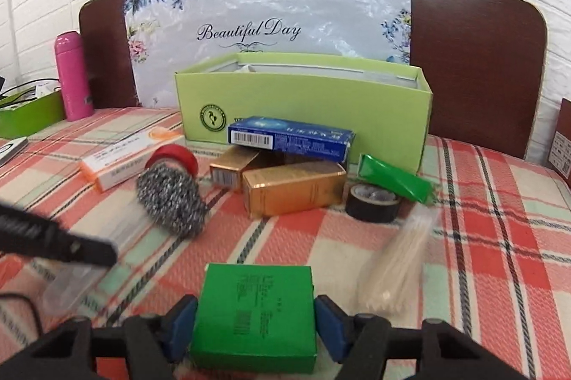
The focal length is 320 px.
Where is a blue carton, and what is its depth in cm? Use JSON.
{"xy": [290, 137], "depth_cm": 26.0}
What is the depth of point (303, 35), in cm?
38.4
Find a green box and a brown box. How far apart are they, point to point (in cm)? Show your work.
Green box: pixel (254, 322), depth: about 12.6 cm
Brown box: pixel (299, 186), depth: about 23.7 cm
Gap across the image: about 7.7 cm
Depth gap = 23.7 - 12.6 = 11.1 cm
Straight-line distance = sqrt(gap across the image^2 + depth gap^2) = sqrt(7.7^2 + 11.1^2) = 13.5 cm
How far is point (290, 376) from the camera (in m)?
0.127
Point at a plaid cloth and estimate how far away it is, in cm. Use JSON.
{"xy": [508, 265], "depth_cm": 18.5}
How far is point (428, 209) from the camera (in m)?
0.176
